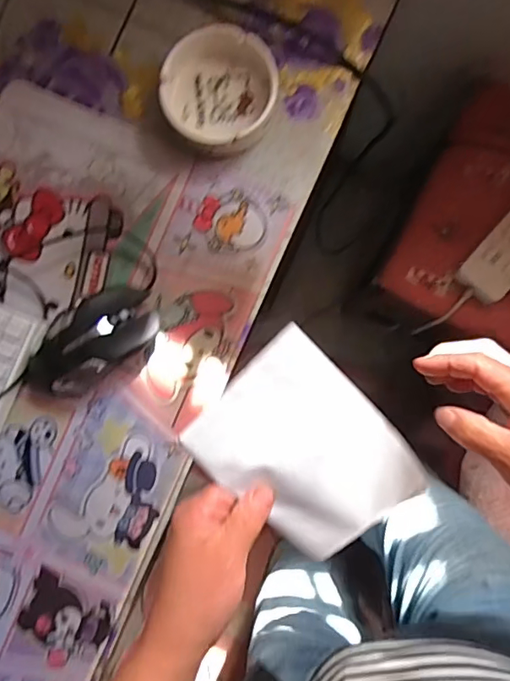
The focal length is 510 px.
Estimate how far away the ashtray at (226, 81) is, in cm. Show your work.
Edges: (219, 23), (219, 156)
Physical size ≈ 11.7 cm
Size in the image = 156 − 23 = 133 px
Depth = focal length × physical size / size in the image = 510 × 11.7 / 133 = 44.9 cm
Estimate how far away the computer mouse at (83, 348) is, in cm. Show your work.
Edges: (23, 379), (154, 310)
Physical size ≈ 12.8 cm
Size in the image = √((154 − 23)² + (379 − 310)²) = 148 px
Depth = focal length × physical size / size in the image = 510 × 12.8 / 148 = 44.1 cm
